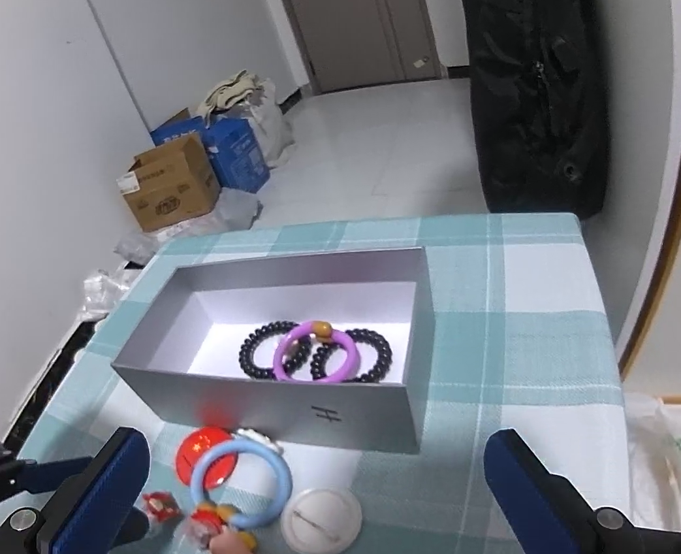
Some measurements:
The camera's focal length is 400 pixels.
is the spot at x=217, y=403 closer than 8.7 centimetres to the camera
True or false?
false
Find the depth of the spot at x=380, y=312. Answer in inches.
10.4 inches
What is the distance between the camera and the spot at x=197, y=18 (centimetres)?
149.8 centimetres
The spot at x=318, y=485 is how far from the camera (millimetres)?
193 millimetres
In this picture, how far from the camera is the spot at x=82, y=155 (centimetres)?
103.3 centimetres
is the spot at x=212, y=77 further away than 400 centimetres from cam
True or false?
false
